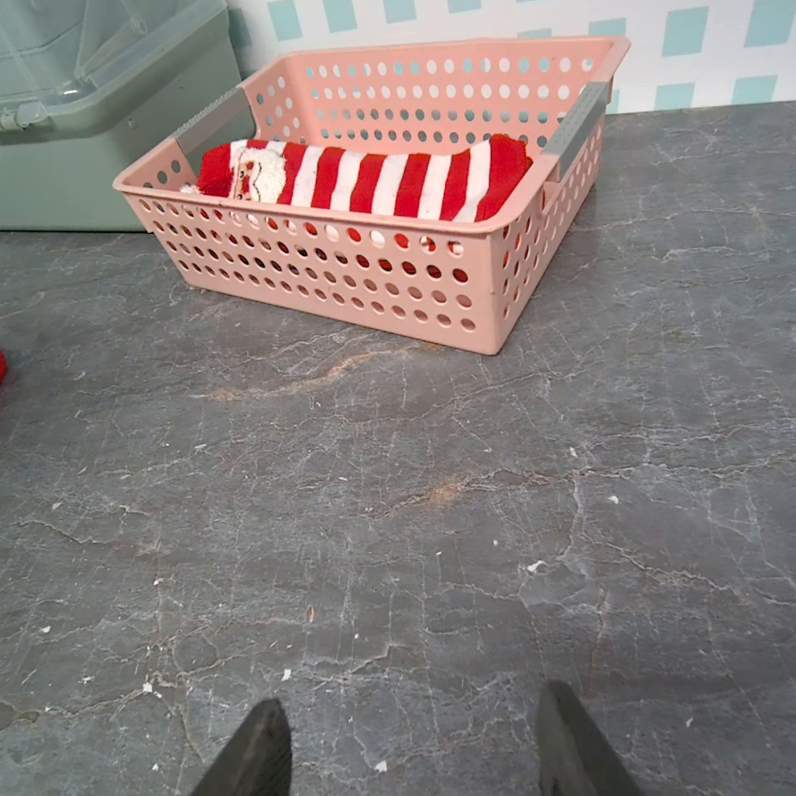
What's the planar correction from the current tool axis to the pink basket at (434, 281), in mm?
Right 14 mm, up 36 mm.
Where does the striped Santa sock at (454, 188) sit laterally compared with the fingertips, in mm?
Right 30 mm.
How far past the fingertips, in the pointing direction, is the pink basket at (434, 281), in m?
Approximately 0.222 m.
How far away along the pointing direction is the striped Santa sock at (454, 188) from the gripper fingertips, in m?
Approximately 0.315 m.
